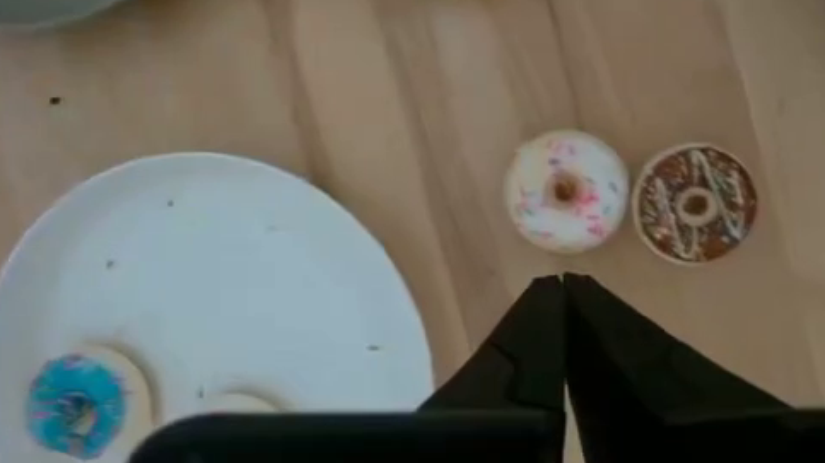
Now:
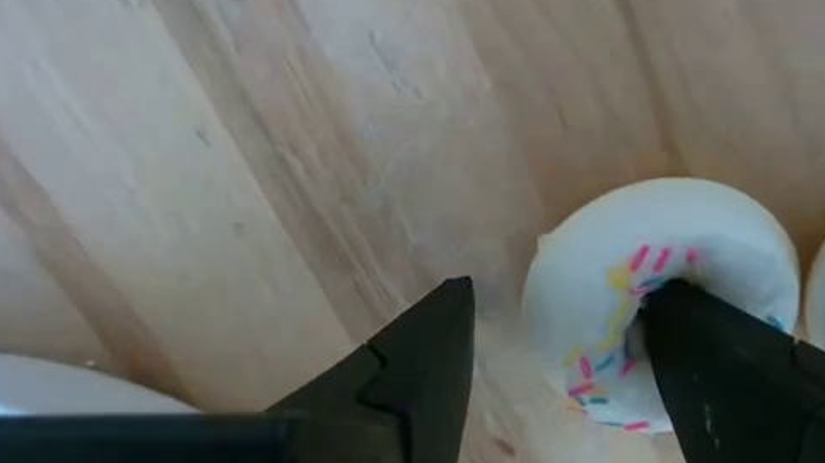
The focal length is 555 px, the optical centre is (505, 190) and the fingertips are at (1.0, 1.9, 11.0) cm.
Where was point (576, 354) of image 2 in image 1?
[519, 185]
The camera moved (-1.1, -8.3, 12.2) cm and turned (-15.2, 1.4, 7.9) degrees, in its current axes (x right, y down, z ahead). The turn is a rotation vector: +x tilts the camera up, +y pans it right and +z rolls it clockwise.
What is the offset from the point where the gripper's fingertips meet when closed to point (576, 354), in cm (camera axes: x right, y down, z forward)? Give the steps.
Same point in image 1: (519, 185)
Lens distortion: small
Without the rotation = (519, 185) rotated by (15.2, -1.4, -7.9) degrees = (494, 33)
Shift in y = 33 - 354 = -321 px
Pixels from centre = 33 - 190 = -157 px
Depth = (focal length * move down - pixels from centre * move ahead) / shift = (555 * (-8.3) - (-157) * 12.2) / (-321) = (-4606.5 - (-1915.4)) / (-321) = -2691.1 / (-321) = 8.4 cm
Right of the camera = (x - centre x) * depth / focal length = (576 - 505) * 8.4 / 555 = 1.1 cm
Down from the camera = (y - centre y) * depth / focal length = (354 - 190) * 8.4 / 555 = 2.5 cm
From the fingertips = (right, down, depth) - fingertips = (1.1, 2.5, 8.4) - (1.0, 1.9, 11.0) = (0.1, 0.6, -2.6) cm
Would the fingertips close on that exact spot? maybe
